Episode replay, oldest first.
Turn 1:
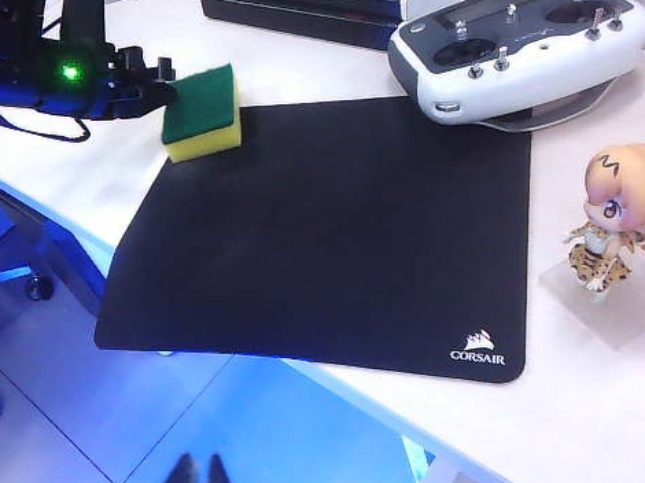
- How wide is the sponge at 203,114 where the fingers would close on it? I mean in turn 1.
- Looks like 7.3 cm.
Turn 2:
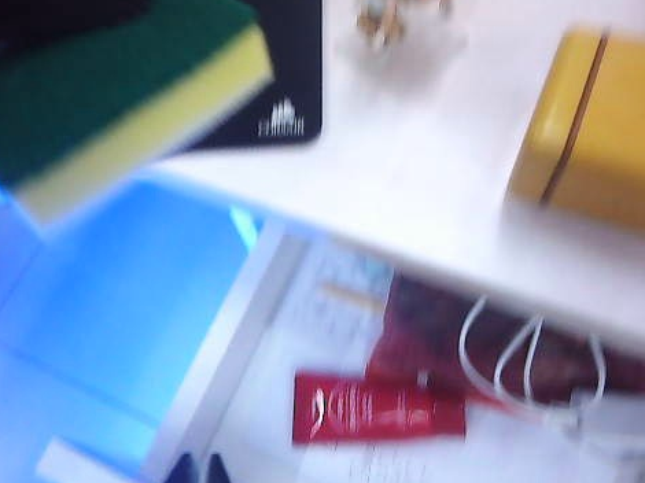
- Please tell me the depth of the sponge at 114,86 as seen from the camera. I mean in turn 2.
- The sponge at 114,86 sits about 20.5 cm away.
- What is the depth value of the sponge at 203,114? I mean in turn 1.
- Around 57.4 cm.
